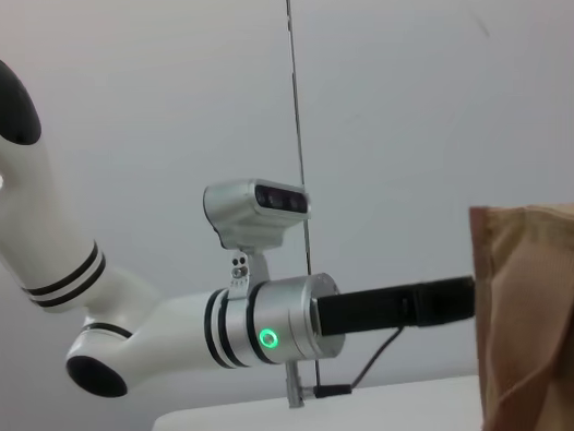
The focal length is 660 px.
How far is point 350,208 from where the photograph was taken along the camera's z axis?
2.644 ft

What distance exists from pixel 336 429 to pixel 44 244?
1.260 feet

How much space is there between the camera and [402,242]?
32.02 inches

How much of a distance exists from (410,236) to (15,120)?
49.4cm

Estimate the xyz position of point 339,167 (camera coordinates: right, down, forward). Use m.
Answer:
(0.064, -0.059, 0.801)

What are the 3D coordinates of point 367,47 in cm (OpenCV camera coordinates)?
(9.7, -20.3, 79.1)

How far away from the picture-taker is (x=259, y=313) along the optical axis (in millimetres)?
493

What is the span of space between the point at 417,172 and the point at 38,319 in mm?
479

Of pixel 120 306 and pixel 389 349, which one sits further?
pixel 389 349

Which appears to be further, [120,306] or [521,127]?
[521,127]

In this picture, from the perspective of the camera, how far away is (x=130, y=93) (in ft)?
2.561

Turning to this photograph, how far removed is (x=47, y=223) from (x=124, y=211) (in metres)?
0.301

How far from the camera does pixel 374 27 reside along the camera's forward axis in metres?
0.790

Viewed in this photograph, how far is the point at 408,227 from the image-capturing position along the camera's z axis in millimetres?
812

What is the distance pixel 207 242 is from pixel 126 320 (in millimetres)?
269

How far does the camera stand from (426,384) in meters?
0.818

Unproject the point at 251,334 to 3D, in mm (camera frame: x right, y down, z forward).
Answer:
(-26, 88, 493)

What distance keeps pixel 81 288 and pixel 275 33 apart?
1.338 feet

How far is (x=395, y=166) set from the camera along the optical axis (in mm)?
805

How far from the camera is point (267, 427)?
2.422 ft

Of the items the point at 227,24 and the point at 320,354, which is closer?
the point at 320,354
